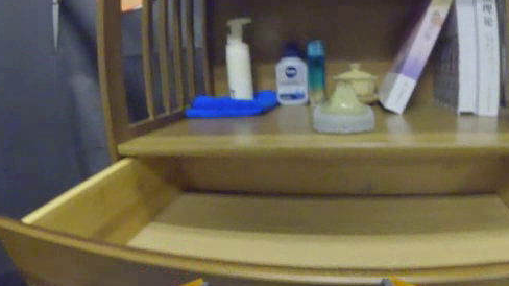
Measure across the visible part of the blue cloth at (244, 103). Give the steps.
Actual size ≈ 16.4 cm
Edges: (186, 109), (277, 101)
Apparent size = sqrt((277 - 186)^2 + (109 - 101)^2) = 91 px
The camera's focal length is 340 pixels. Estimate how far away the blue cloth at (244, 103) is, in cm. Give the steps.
Depth = focal length * actual size / apparent size = 340 * 16.4 / 91 = 61.3 cm
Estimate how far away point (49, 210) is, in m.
0.234
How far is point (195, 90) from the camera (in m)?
0.621
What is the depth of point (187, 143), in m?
0.374
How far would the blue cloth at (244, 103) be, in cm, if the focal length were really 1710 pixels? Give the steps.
Depth = focal length * actual size / apparent size = 1710 * 16.4 / 91 = 308.2 cm
